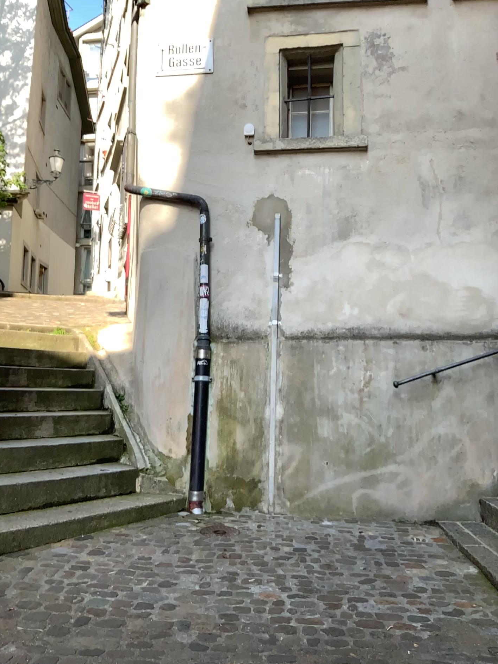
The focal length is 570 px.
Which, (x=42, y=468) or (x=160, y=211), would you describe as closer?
(x=42, y=468)

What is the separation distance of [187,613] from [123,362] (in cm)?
273

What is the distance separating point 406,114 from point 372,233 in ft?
3.31

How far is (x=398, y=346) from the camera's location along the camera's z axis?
4.24m

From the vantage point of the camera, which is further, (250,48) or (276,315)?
(250,48)

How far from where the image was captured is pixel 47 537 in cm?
332

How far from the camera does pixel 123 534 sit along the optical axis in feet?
11.4

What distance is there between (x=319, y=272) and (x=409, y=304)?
73 centimetres

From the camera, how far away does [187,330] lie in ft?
14.6

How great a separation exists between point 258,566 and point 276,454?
4.05 feet

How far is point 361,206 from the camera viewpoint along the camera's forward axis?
451 cm

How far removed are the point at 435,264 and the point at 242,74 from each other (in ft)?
7.35

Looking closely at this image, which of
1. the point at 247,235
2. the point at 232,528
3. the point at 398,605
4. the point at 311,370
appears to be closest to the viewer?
the point at 398,605

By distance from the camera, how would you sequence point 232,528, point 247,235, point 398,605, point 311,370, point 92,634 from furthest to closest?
point 247,235 → point 311,370 → point 232,528 → point 398,605 → point 92,634

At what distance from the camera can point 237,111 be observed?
4702 millimetres

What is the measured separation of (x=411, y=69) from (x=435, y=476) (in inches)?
125

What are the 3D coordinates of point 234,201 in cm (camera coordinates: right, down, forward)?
(-12, -107, 464)

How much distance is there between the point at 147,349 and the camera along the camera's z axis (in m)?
4.61

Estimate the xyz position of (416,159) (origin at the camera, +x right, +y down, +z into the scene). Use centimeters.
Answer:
(133, -137, 449)

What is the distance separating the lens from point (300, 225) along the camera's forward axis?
454 centimetres

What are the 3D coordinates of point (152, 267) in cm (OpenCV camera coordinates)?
(-80, -53, 471)

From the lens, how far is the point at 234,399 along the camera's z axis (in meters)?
4.31

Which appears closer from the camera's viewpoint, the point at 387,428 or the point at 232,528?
the point at 232,528
